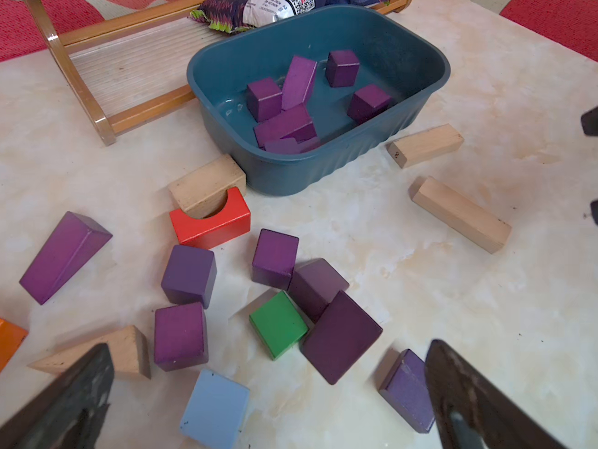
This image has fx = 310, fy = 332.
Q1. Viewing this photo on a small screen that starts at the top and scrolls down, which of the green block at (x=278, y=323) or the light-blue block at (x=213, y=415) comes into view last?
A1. The light-blue block

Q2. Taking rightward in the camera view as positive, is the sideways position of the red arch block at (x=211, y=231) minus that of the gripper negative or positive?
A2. Negative

